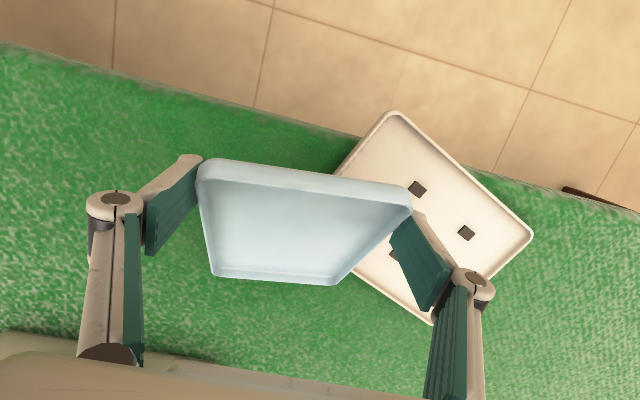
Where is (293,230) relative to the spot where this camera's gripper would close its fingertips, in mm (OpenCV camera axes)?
(-9, 14, 42)

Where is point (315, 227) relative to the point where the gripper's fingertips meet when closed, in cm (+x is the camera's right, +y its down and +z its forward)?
(0.6, 1.2, 3.7)

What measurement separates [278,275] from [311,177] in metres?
0.158

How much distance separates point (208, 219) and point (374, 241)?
106 mm

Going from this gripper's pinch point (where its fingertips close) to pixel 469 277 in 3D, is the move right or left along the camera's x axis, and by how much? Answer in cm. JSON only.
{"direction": "right", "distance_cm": 6.9}

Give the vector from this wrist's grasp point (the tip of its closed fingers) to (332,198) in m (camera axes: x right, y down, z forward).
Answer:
(0.015, -0.007, 0.004)

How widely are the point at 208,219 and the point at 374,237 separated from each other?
106mm

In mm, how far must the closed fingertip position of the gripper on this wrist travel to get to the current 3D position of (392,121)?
124

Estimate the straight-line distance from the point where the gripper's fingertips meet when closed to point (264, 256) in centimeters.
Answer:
10.2

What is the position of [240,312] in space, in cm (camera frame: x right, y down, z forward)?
(-7.8, 11.0, 31.3)

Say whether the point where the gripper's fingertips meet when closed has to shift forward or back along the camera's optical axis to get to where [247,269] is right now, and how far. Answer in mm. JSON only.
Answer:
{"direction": "forward", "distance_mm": 111}

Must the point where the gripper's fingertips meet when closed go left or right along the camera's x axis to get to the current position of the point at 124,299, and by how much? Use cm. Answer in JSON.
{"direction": "left", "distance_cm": 3.8}

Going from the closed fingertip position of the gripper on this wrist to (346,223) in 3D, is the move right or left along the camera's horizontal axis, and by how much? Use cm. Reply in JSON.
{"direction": "right", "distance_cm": 2.5}

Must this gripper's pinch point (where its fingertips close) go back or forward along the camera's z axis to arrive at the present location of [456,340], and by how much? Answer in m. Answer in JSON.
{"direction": "back", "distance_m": 0.076}

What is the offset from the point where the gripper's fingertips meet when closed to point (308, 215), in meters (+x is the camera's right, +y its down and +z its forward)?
(0.002, 0.003, 0.022)

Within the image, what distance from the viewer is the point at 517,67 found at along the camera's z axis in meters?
0.959

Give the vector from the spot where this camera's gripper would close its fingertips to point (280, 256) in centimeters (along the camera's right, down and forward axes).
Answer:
(-2.3, 4.0, 8.6)

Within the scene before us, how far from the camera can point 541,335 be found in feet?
1.135

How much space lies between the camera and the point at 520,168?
3.511ft

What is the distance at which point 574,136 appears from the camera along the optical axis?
104.3cm
